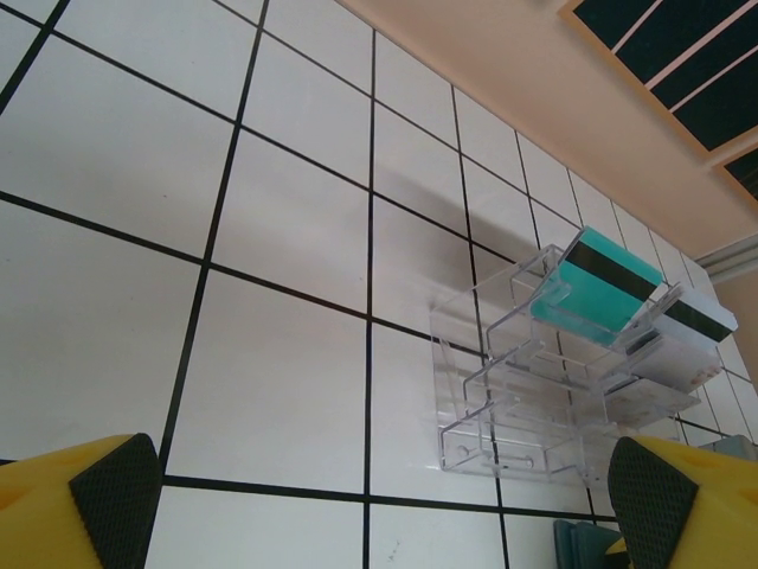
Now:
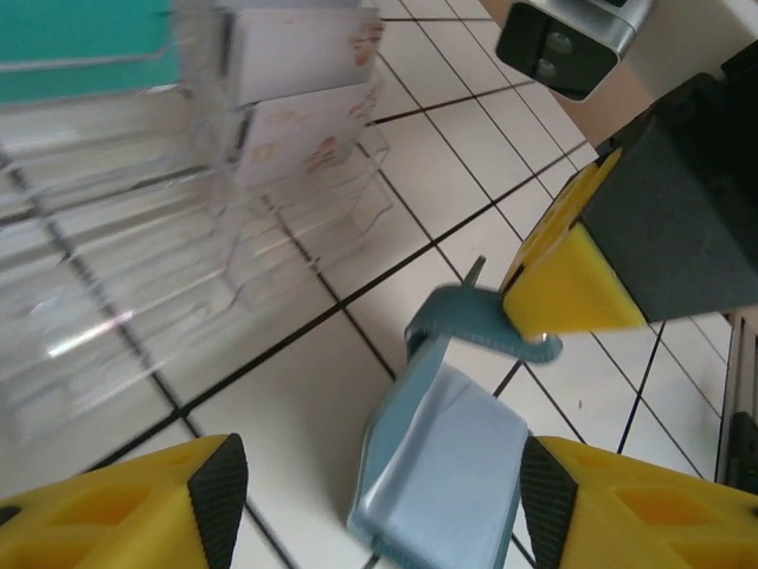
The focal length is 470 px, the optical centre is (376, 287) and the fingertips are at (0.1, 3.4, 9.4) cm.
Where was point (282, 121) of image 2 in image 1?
[642, 392]
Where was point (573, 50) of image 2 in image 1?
out of view
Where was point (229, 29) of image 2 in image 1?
[652, 338]
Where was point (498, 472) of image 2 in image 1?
out of view
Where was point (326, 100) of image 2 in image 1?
[667, 393]
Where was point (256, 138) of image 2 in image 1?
[623, 392]
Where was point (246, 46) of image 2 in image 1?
[656, 350]
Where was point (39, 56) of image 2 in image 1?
[582, 315]
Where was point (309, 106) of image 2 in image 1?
[659, 391]
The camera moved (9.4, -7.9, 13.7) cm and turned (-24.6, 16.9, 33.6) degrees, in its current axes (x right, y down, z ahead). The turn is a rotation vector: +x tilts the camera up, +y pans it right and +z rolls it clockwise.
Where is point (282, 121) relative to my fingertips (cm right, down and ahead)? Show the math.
In image 1: (642, 392)
Lens distortion: small
Corrected for the turn = (642, 392) rotated by (24.6, -16.9, -33.6) degrees = (451, 78)
Parallax in x = 451 - 282 = 169 px
Pixels from centre = 451 - 376 = 75 px
Depth = (focal length * move right - pixels from centre * move ahead) / parallax = (470 * 9.4 - 75 * 13.7) / 169 = (4418 - 1027.5) / 169 = 3390.5 / 169 = 20.1 cm
Right of the camera = (x - centre x) * depth / focal length = (282 - 376) * 20.1 / 470 = -4.0 cm
Down from the camera = (y - centre y) * depth / focal length = (121 - 287) * 20.1 / 470 = -7.1 cm
From the fingertips = (right, down, depth) - fingertips = (-4.0, -7.1, 20.1) - (0.1, 3.4, 9.4) = (-4.1, -10.5, 10.7) cm
Would the fingertips close on that exact spot? no
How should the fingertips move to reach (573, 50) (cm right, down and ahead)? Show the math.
In image 1: out of view, so can't triangulate
Depth ~ 16.1 cm
Right of the camera = (x - centre x) * depth / focal length = (573 - 376) * 16.1 / 470 = 6.7 cm
Down from the camera = (y - centre y) * depth / focal length = (50 - 287) * 16.1 / 470 = -8.1 cm
From the fingertips = (right, down, depth) - fingertips = (6.7, -8.1, 16.1) - (0.1, 3.4, 9.4) = (6.6, -11.5, 6.7) cm
Would the fingertips close on that exact spot? no
